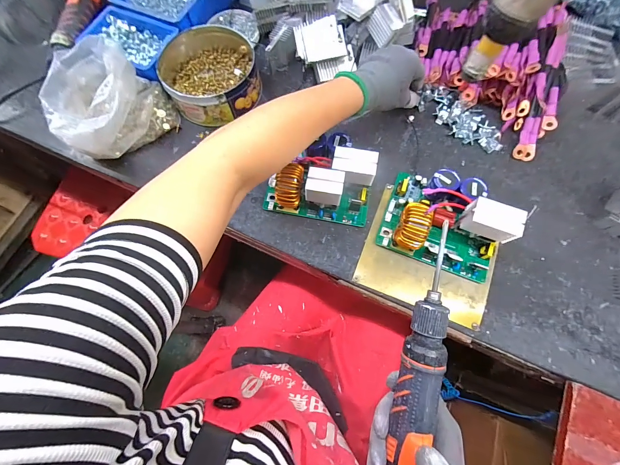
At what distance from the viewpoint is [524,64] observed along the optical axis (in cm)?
41.5

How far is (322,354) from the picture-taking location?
1.661 feet

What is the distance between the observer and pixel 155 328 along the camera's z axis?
183 mm

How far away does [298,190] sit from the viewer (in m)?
0.369

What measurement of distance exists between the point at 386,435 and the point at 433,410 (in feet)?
0.181

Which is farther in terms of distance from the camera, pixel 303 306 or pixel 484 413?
pixel 484 413

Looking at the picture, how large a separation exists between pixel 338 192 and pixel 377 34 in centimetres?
30.0

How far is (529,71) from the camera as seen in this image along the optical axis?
0.402 metres

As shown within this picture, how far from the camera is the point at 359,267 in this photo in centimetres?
38.5

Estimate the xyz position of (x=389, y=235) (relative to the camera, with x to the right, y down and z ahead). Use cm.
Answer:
(11.0, 0.5, 38.9)

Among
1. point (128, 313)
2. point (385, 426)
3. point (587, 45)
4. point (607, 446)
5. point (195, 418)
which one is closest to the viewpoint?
point (128, 313)

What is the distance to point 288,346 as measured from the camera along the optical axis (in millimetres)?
483

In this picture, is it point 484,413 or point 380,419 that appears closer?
point 380,419

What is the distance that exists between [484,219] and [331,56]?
337 millimetres

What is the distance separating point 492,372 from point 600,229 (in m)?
0.488

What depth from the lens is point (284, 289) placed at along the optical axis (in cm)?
51.5

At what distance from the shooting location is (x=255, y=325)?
0.504m

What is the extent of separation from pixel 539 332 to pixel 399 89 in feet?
1.176

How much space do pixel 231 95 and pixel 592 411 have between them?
60.3cm

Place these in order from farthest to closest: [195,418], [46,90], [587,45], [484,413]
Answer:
[484,413], [587,45], [46,90], [195,418]

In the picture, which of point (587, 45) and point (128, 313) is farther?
point (587, 45)

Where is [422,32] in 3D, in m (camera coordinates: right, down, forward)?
(0.192, -0.342, 0.482)

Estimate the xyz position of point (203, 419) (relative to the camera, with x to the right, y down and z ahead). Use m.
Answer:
(-0.085, 0.150, 0.225)
